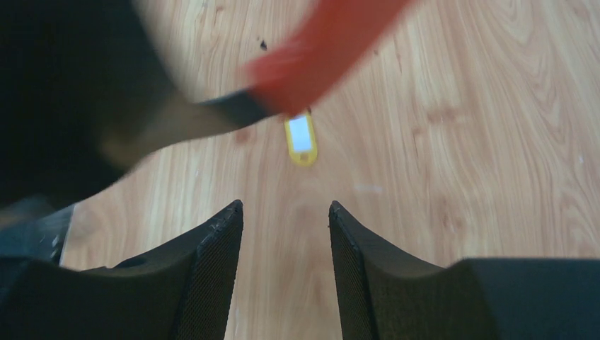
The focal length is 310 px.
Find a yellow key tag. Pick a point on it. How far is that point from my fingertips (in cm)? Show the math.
Where the fingertips would meet: pixel (285, 208), depth ≈ 14.9 cm
Yellow key tag: pixel (301, 137), depth ≈ 23.9 cm
Forward = object depth - fingertip depth = 23.9 - 14.9 = 9.0 cm
Right of the fingertips ≈ 0.9 cm
Down from the fingertips ≈ -4.3 cm
Total distance = √(forward² + right² + down²) = √(9.0² + 0.9² + (-4.3)²) = 10.0 cm
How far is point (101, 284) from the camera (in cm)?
4.3
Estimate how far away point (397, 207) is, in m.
0.23
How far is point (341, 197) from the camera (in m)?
0.23
